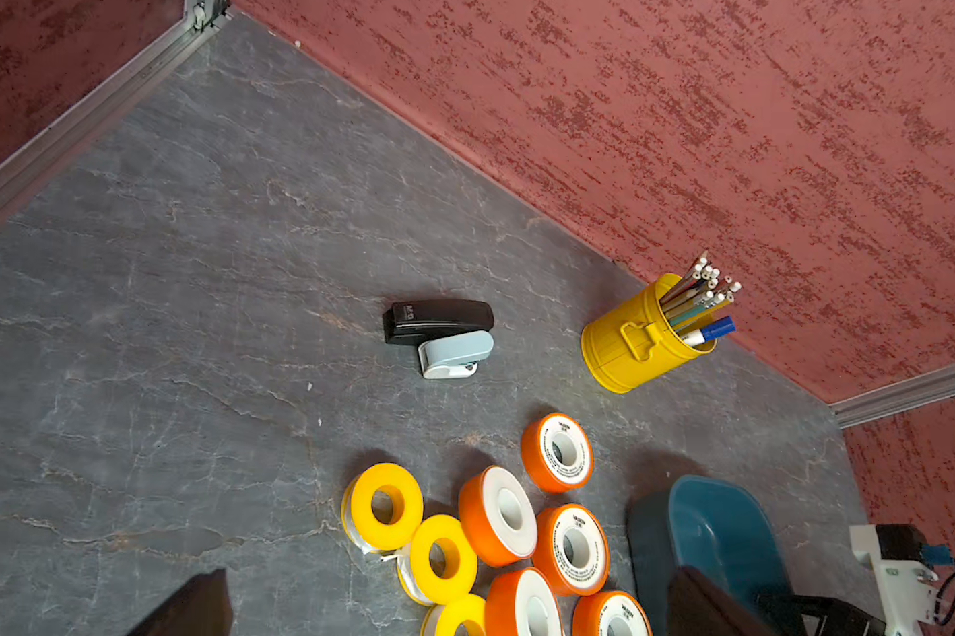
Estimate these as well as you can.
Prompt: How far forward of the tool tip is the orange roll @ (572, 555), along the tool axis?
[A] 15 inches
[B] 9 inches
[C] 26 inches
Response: B

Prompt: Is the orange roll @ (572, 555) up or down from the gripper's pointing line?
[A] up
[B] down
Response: B

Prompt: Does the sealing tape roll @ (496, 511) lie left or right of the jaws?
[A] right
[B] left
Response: A

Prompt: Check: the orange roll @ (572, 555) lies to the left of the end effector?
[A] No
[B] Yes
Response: A

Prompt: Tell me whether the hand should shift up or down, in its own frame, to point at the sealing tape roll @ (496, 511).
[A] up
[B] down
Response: B

